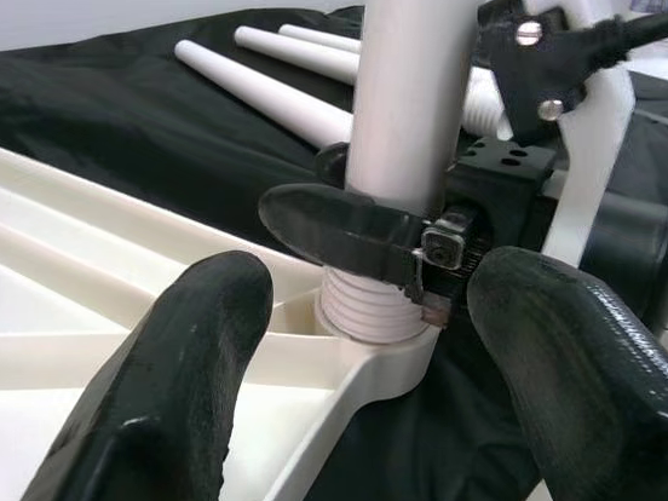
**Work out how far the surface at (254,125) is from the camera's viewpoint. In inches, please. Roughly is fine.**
Around 16 inches.

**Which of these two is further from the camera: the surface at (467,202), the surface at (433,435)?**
The surface at (433,435).

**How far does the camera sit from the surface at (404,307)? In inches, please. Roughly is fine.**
Around 7 inches.

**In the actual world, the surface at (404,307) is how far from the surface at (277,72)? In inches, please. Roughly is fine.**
Around 17 inches.

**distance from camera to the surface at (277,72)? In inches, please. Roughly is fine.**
Around 21 inches.

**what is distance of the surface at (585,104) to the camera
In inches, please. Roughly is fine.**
Around 4 inches.

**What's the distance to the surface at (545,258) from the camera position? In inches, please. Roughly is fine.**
Around 3 inches.

